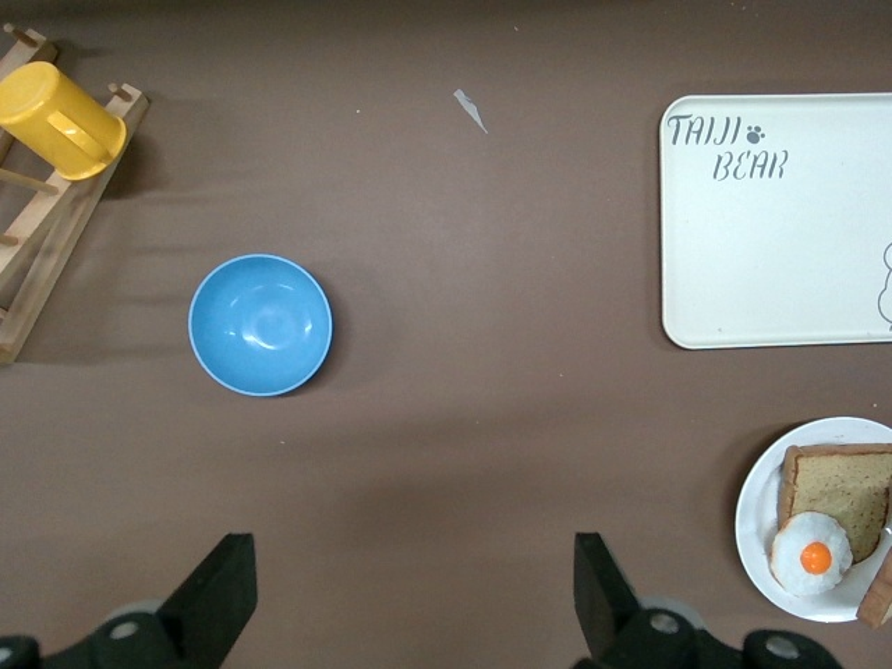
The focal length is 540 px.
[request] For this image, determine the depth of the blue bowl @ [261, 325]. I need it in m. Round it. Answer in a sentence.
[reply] Looking through the camera, the blue bowl @ [261, 325] is about 0.55 m away.
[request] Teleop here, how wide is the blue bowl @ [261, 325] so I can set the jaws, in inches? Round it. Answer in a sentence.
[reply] The breadth of the blue bowl @ [261, 325] is about 5 in.
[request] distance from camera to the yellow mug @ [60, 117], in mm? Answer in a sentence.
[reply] From the lens, the yellow mug @ [60, 117] is about 441 mm away.
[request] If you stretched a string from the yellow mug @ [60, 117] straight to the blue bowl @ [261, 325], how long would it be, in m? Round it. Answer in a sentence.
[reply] A string stretched from the yellow mug @ [60, 117] to the blue bowl @ [261, 325] would measure 0.24 m.
